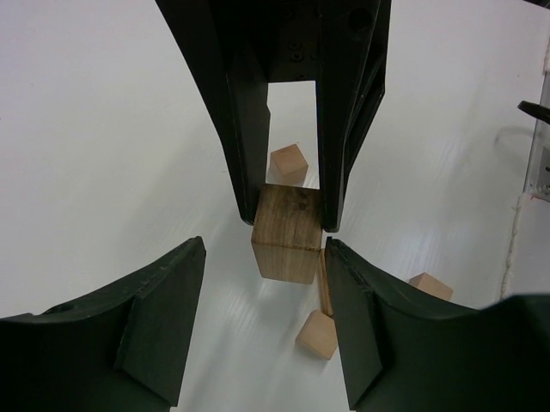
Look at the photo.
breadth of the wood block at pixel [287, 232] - 2.9 centimetres
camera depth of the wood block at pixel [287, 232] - 14.2 centimetres
